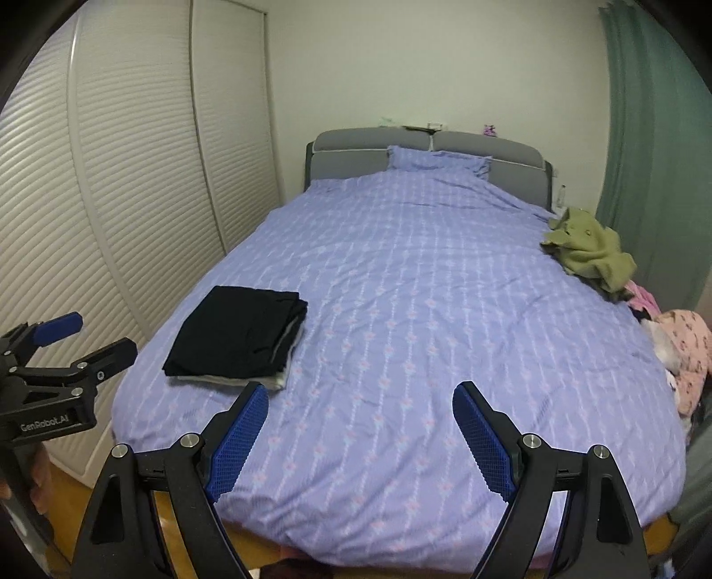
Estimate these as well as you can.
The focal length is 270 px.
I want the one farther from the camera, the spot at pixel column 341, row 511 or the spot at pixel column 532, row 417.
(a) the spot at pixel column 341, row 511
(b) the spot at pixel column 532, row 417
b

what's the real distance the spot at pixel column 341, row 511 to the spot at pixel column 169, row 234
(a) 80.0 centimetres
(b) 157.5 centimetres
b

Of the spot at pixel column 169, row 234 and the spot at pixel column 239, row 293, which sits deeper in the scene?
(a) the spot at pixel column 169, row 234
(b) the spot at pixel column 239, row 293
a

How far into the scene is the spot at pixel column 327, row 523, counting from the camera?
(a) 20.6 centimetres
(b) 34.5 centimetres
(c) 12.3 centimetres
b

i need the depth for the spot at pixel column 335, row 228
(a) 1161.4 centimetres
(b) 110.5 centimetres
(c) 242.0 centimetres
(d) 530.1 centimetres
b

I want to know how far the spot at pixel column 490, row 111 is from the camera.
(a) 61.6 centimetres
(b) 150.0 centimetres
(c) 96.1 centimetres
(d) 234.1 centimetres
b

